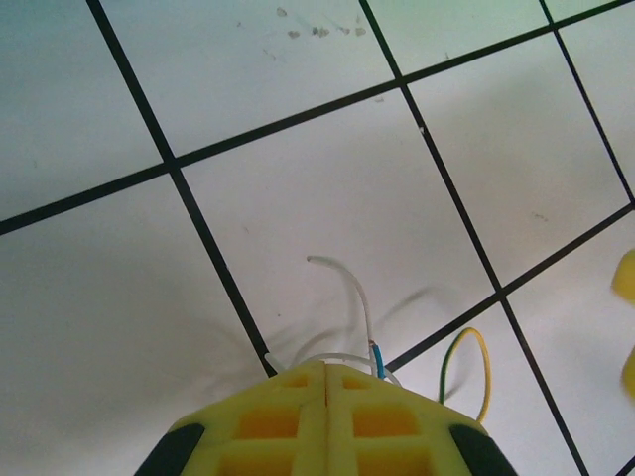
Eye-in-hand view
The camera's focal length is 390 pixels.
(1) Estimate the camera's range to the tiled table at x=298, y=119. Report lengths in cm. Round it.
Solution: 15 cm.
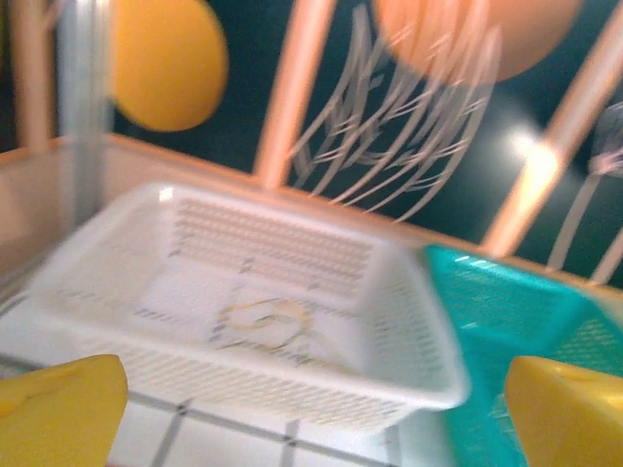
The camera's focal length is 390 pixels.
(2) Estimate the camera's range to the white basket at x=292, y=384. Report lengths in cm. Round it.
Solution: 29 cm.
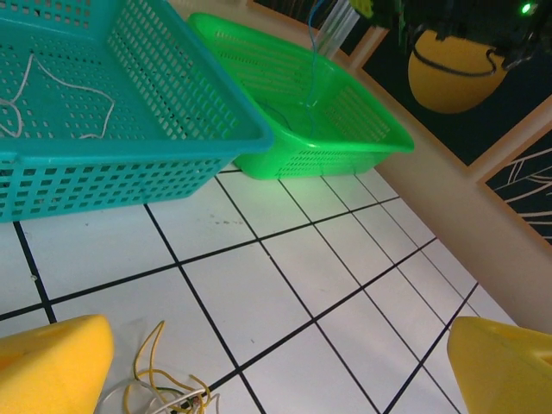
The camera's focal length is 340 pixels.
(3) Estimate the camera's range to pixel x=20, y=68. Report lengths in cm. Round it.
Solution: 34 cm.
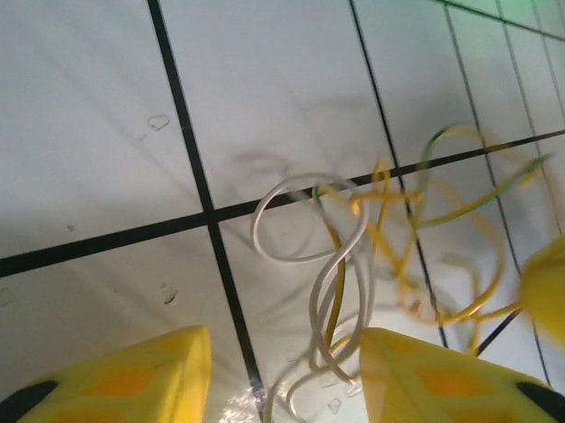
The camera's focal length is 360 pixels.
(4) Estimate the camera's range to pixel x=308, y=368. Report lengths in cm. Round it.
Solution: 12 cm.
